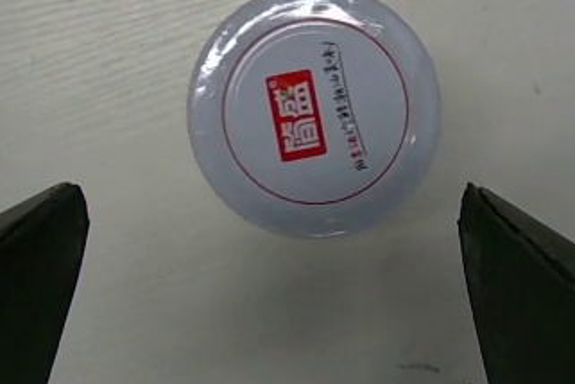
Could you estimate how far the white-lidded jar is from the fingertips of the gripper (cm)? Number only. 3.0
